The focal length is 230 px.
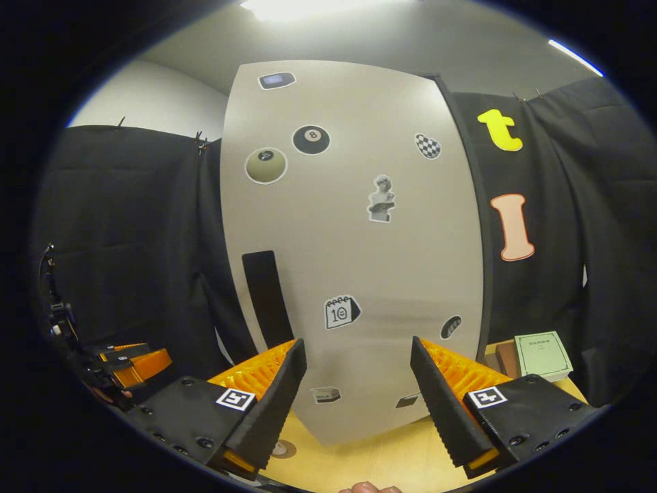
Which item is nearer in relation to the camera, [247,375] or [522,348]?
[247,375]

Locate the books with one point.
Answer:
(541,355)

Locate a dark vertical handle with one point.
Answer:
(266, 298)

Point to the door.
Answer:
(355, 260)

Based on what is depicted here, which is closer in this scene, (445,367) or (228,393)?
(228,393)

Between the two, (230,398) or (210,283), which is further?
(210,283)

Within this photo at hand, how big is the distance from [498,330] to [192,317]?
1372 mm

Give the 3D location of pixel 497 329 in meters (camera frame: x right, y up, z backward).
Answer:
(0.726, -0.415, -0.673)

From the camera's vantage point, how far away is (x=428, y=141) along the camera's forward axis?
282 mm

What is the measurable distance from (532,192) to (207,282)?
4.998 feet

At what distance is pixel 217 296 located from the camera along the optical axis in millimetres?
847

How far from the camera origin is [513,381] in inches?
2.12

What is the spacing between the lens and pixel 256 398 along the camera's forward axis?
7.4cm

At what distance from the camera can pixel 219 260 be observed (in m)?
0.838

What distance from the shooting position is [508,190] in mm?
670

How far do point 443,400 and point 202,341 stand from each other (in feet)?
3.519

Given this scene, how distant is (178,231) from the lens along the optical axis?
803mm

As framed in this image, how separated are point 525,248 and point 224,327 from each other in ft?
4.565

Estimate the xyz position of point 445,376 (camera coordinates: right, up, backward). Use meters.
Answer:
(0.060, -0.079, -0.084)

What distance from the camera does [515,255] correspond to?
2.165ft
